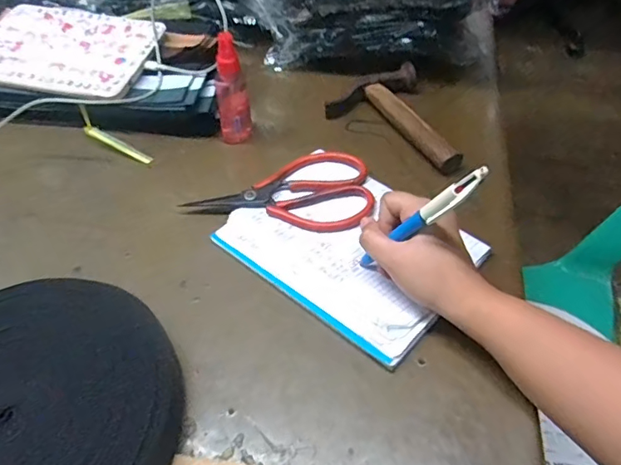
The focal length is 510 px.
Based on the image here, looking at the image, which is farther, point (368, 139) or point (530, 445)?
point (368, 139)

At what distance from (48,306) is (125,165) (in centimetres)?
19.8

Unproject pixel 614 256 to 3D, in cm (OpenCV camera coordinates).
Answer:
(45.1, 3.6, 76.4)

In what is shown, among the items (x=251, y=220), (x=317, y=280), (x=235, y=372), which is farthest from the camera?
(x=251, y=220)

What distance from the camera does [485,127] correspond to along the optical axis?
0.55 meters

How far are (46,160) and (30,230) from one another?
0.10 meters

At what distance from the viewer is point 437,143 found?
52.7cm

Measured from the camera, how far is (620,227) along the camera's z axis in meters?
0.75

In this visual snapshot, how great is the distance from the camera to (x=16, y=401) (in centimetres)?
34.8

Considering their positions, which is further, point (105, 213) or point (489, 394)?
point (105, 213)

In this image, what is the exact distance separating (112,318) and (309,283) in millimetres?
157

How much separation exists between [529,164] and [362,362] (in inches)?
56.08

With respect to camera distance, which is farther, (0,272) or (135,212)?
(135,212)

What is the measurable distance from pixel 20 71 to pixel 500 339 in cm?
56.8

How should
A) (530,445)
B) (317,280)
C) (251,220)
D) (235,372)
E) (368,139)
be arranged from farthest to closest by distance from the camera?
(368,139)
(251,220)
(317,280)
(235,372)
(530,445)

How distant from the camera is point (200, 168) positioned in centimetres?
54.4

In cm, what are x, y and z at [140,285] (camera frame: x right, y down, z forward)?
(-14.7, 4.6, 44.6)

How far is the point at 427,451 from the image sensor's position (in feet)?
1.14

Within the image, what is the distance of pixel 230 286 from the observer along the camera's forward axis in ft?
1.44

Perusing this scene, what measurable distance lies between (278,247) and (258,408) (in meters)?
0.14

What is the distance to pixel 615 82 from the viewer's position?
1714 mm

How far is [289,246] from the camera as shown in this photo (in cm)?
45.9

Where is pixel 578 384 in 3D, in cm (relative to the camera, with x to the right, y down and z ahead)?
(16.7, 9.5, 32.2)
